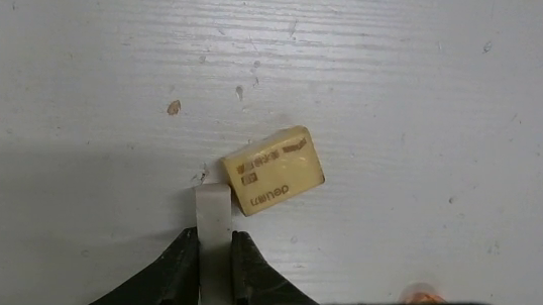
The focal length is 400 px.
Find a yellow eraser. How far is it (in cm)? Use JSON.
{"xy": [273, 170], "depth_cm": 14.0}
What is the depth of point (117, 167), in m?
0.142
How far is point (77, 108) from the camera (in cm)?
13.5
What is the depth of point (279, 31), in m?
0.143
